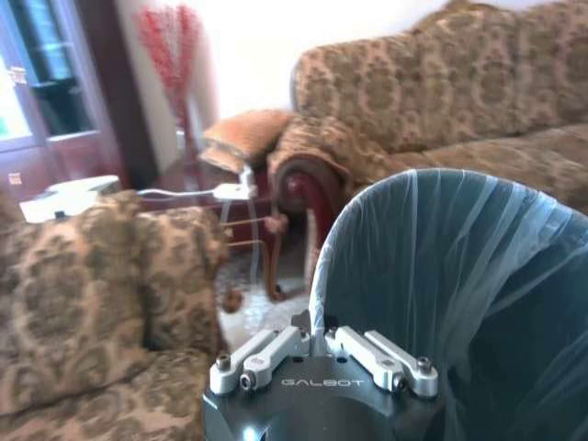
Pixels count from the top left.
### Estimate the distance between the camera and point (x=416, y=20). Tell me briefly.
6.5 feet or so.

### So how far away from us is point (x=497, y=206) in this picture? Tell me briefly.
Depth: 0.8 feet.

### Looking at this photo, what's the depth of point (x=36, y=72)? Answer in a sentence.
The camera is 5.9 feet from point (x=36, y=72).

